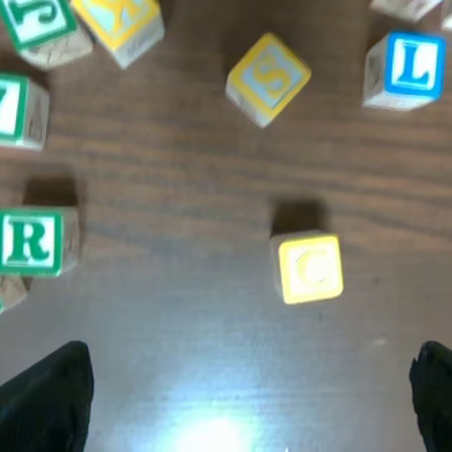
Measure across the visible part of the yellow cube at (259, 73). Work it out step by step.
Physical span ≈ 2.9 cm
Edge pixels: (243, 58), (288, 101)
Apparent span = √((288 - 243)² + (101 - 58)²) = 62 px
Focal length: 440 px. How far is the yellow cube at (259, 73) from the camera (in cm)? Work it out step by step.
Distance from the camera = focal length · physical span / apparent span = 440 · 2.9 / 62 = 20.6 cm
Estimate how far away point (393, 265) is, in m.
0.253
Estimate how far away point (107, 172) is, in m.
0.233
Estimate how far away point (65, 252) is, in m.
0.208
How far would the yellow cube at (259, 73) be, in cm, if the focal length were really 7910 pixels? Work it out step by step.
Distance from the camera = focal length · physical span / apparent span = 7910 · 2.9 / 62 = 370.0 cm
